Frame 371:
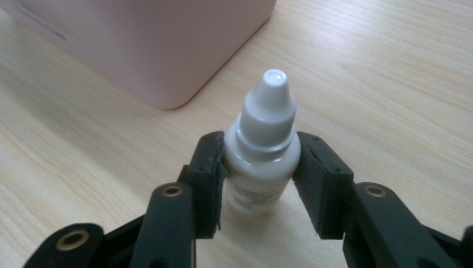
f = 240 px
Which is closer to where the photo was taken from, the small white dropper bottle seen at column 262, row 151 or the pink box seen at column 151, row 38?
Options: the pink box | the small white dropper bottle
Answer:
the small white dropper bottle
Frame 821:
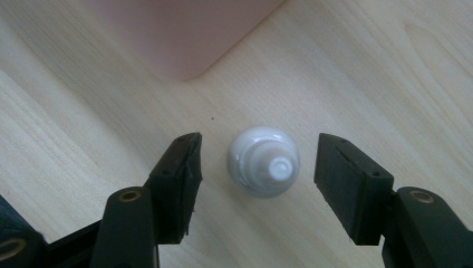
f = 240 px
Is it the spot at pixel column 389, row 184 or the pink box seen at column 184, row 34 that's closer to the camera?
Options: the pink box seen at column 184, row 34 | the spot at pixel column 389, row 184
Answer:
the spot at pixel column 389, row 184
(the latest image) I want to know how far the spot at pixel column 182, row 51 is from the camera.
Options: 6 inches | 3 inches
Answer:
6 inches
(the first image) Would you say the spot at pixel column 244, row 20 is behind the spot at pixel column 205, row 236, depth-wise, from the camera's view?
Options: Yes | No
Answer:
Yes
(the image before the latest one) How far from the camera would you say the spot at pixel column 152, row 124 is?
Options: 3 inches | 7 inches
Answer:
7 inches
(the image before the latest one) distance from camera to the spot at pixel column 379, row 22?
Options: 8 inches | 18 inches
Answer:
8 inches
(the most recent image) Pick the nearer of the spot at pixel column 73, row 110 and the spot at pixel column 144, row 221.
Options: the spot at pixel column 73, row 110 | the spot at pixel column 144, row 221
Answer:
the spot at pixel column 144, row 221
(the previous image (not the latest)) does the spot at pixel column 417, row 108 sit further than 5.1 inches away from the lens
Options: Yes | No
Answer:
Yes
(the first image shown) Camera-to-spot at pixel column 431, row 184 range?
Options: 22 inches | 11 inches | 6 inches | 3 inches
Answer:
6 inches
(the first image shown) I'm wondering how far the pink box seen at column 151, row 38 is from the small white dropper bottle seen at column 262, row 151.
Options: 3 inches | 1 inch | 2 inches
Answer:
3 inches
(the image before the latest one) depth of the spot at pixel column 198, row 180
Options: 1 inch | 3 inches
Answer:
3 inches
